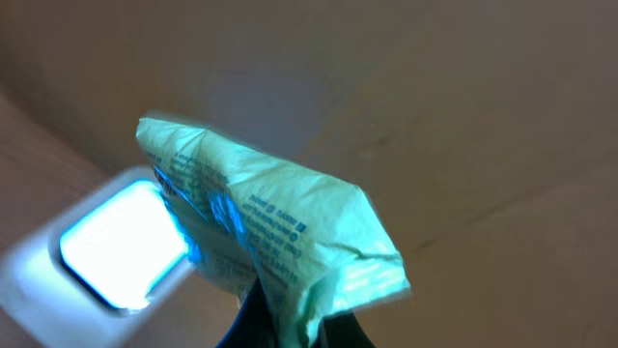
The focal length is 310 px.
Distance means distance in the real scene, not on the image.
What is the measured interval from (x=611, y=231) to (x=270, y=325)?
28.1cm

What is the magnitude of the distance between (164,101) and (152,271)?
0.148 meters

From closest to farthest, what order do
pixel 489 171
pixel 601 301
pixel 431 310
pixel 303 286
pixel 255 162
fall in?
pixel 303 286, pixel 255 162, pixel 489 171, pixel 601 301, pixel 431 310

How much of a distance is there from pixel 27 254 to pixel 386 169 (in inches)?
12.19

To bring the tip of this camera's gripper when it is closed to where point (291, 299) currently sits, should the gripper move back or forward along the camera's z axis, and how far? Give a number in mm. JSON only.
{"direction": "back", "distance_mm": 29}

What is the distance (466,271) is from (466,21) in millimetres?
220

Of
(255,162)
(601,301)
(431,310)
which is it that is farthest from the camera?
(431,310)

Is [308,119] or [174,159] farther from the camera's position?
[308,119]

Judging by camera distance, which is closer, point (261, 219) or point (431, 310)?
point (261, 219)

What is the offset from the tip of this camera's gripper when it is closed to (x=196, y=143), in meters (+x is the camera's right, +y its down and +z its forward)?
(-0.035, -0.044, 0.006)

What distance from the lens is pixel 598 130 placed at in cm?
19.2

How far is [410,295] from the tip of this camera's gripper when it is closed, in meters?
0.284

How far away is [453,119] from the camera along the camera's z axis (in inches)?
8.47

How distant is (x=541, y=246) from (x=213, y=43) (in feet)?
1.001

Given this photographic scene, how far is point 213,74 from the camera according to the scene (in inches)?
9.97

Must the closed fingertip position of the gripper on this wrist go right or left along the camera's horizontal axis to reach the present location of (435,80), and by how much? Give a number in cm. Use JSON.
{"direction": "right", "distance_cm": 8.5}

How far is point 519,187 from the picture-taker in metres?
0.229

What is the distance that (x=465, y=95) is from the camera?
8.01 inches

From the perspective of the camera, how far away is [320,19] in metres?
0.204

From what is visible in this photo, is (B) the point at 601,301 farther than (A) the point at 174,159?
Yes

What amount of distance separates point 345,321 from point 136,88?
0.298m

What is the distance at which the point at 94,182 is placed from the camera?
327 mm

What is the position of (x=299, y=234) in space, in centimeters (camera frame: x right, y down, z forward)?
(-0.1, 1.4, 7.0)

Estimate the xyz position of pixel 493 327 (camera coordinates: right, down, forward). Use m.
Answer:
(0.197, 0.162, 0.326)

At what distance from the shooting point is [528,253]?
0.853 ft

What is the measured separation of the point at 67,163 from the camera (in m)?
0.322

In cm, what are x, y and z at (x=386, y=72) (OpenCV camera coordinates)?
(5.4, -6.8, 21.0)
